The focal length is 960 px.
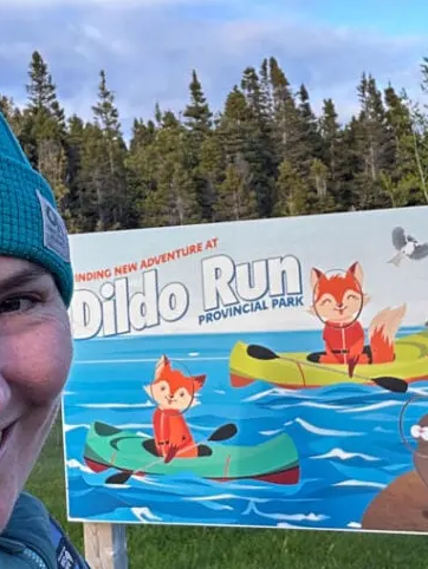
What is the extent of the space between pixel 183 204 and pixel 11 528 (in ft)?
160

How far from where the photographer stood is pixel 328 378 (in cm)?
462

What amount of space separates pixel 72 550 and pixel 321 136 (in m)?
59.1

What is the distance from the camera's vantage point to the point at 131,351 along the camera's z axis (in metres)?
4.90

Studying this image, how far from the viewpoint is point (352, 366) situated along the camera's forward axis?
4.58 meters

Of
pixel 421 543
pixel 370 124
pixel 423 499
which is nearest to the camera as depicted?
pixel 423 499

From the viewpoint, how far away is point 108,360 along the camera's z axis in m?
4.96

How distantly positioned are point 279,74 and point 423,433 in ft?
198

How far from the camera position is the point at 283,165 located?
172ft

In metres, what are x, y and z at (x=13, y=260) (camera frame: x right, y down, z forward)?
(-0.22, -0.03, 1.04)

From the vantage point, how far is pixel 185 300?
4793mm

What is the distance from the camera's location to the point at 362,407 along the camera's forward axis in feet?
15.0

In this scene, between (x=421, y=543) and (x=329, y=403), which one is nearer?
(x=329, y=403)

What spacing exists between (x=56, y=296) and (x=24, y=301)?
0.05 m

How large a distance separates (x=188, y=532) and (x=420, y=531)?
246cm

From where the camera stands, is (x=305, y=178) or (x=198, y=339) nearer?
(x=198, y=339)

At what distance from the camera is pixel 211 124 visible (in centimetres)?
6146

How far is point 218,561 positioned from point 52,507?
2.31 m

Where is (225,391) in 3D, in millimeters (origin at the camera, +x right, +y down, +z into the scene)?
(54, 522, 4770)

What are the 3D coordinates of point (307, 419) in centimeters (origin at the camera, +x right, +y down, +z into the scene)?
(45, 64, 465)

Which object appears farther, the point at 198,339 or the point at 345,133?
the point at 345,133

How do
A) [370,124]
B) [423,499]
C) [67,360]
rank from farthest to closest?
[370,124], [423,499], [67,360]

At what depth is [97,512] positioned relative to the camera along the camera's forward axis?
5.02 metres
